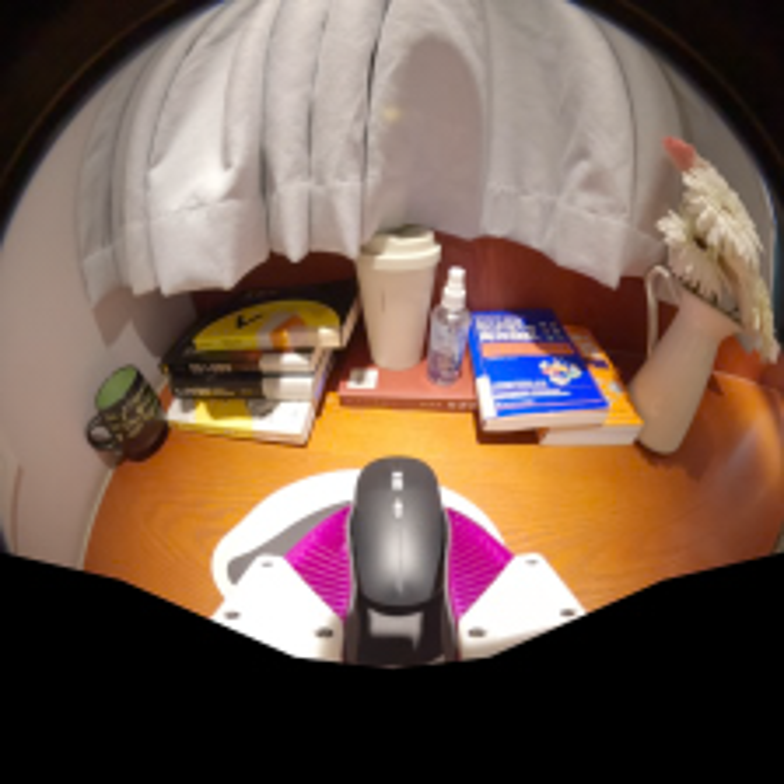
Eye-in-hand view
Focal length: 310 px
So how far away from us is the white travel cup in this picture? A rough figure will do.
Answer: around 0.28 meters
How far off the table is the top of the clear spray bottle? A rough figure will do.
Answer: around 0.15 meters
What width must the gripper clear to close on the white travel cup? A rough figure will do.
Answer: around 0.07 meters
